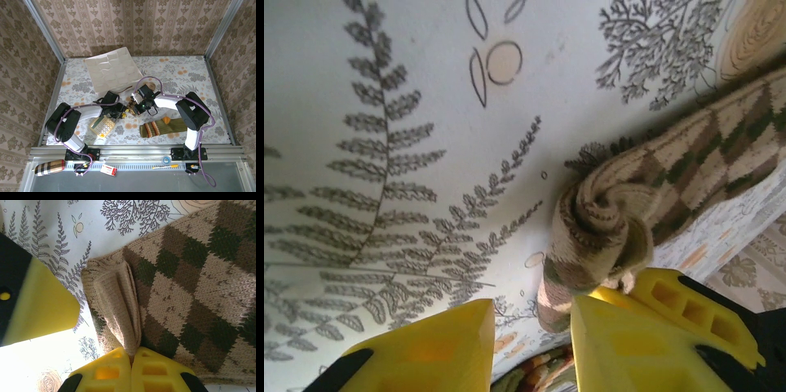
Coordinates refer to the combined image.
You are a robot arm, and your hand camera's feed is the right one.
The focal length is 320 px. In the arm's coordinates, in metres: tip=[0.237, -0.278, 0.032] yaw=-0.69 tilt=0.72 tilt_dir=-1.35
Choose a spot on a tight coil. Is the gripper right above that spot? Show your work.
Tight coil: pixel (596, 225)
Going straight down, the gripper lands at: (502, 269)
Gap right in the image ≈ 0.020 m
Gap up in the image ≈ 0.027 m
Image right, in the arm's axes = (cos(yaw), sin(yaw)) = (cos(-0.69), sin(-0.69)) = (0.771, -0.637)
Image up, in the arm's axes = (-sin(yaw), cos(yaw)) = (0.637, 0.771)
Move = gap right * image right + gap up * image up = 0.020 * (0.771, -0.637) + 0.027 * (0.637, 0.771) = (0.033, 0.008) m
Goal = tip + move = (0.237, -0.278) + (0.033, 0.008) = (0.270, -0.270) m
Length of the move = sqrt(0.033^2 + 0.008^2) = 0.034 m
Lined up (within 0.02 m)? 0.034 >= 0.02, so no
